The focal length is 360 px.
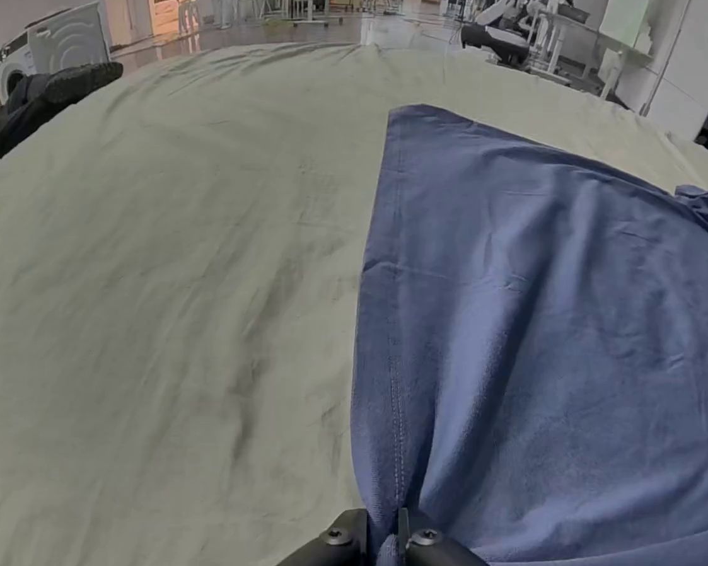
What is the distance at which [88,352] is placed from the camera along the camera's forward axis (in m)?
0.191

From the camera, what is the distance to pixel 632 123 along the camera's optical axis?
66.0 cm

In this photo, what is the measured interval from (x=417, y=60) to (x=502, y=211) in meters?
0.626

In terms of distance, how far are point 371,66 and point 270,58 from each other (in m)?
0.237

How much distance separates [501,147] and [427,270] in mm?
234

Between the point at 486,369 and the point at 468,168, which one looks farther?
the point at 468,168

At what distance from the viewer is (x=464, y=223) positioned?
0.270 m

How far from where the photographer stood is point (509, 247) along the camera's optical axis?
24.9 centimetres

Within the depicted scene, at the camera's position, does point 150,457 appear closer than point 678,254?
Yes

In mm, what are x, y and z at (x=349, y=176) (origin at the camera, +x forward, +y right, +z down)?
(321, -5, -97)

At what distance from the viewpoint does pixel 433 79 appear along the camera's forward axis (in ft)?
1.976

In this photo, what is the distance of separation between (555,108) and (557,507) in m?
0.710

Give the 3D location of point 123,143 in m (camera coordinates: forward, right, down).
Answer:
(0.412, -0.311, -0.204)

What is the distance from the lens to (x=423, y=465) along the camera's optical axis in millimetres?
138

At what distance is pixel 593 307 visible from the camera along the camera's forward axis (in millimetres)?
220

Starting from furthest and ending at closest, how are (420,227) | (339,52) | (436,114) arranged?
(339,52)
(436,114)
(420,227)

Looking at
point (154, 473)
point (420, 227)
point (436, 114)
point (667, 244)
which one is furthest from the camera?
point (436, 114)

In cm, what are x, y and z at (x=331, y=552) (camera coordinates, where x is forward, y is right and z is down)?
(7.0, -0.7, 6.4)

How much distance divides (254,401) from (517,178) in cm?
31.0

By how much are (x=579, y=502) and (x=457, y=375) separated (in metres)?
0.091

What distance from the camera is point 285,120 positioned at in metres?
0.422

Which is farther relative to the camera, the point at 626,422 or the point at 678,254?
the point at 678,254

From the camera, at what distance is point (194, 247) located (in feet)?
0.835
